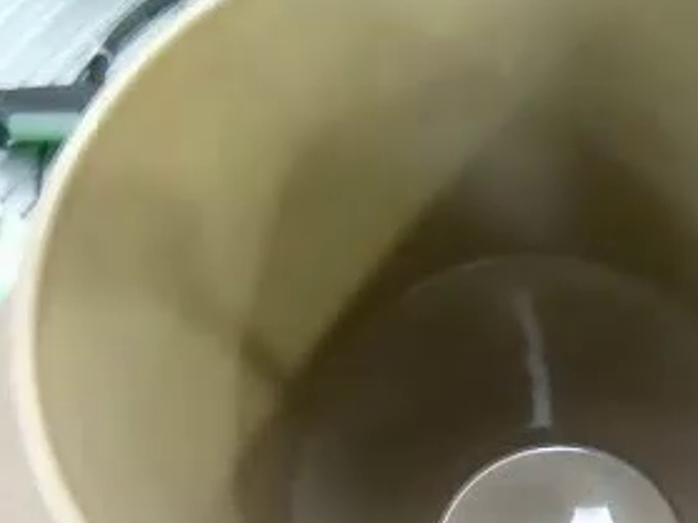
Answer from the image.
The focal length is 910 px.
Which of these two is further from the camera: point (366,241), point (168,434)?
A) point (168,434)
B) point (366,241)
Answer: B
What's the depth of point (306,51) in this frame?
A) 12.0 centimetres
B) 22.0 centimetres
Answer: A
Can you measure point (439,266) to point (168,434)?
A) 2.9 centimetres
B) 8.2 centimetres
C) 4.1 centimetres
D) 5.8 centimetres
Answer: D
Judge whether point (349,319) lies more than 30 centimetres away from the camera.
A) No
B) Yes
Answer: A
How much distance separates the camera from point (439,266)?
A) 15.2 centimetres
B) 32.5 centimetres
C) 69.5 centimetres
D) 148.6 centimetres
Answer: A
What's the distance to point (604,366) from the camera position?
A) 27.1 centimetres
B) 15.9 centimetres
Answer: B
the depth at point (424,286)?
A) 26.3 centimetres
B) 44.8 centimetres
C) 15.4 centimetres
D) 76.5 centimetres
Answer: C
